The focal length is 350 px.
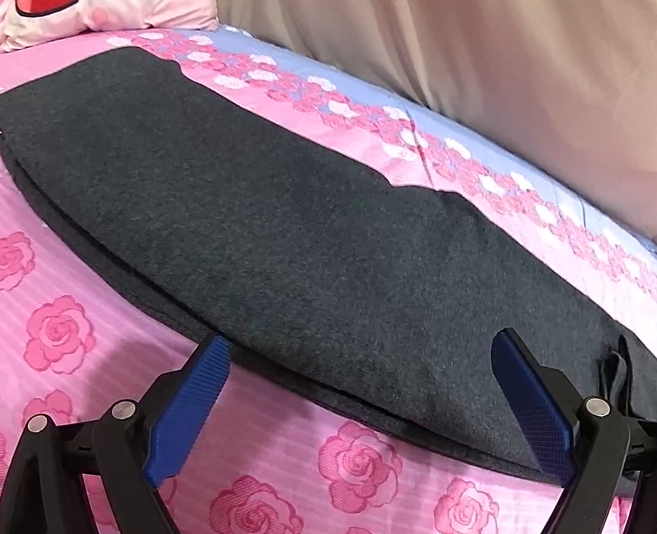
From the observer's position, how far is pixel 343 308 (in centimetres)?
16.9

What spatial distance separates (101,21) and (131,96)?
0.328 meters

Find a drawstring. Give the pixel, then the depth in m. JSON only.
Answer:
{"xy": [621, 370], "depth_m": 0.196}

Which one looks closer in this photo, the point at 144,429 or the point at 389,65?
the point at 144,429

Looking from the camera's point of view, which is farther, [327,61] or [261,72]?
[327,61]

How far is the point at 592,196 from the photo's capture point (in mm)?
456

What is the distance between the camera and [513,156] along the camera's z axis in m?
0.467

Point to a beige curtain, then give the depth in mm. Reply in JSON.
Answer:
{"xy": [529, 30], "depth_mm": 297}

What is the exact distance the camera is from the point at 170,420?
0.075m

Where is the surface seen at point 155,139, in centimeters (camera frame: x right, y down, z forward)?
(-10.2, -7.1, 17.6)

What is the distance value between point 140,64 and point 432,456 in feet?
1.006

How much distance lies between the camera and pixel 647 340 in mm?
272

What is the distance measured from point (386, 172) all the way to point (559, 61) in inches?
11.30

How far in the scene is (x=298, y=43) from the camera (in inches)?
18.73

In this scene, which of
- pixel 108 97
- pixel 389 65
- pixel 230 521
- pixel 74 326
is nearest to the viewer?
pixel 230 521

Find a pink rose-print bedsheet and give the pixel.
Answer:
[49, 330]

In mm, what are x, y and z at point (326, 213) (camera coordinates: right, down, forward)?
(-1, -32, 210)

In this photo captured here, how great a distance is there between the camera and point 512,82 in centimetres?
37.0

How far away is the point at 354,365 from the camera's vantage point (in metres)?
0.151

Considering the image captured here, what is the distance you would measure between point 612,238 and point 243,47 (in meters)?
0.647
